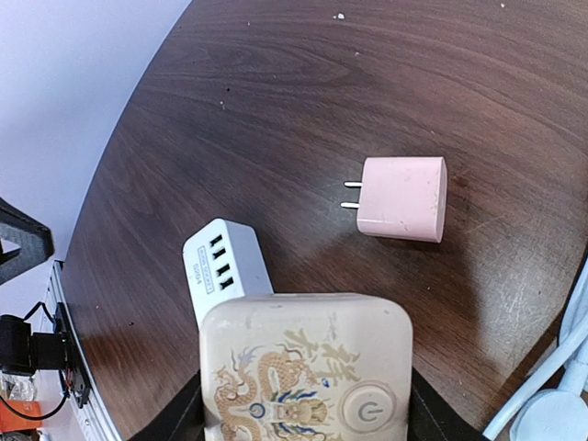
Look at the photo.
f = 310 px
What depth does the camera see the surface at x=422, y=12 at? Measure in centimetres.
About 19.3 centimetres.
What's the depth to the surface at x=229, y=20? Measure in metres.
About 0.336 metres.
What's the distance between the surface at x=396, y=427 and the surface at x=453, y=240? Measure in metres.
About 0.114 metres.
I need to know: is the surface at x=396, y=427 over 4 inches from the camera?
No.
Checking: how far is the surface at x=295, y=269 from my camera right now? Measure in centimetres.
About 20.4 centimetres.
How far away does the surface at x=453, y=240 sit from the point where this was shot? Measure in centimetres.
About 15.5 centimetres.
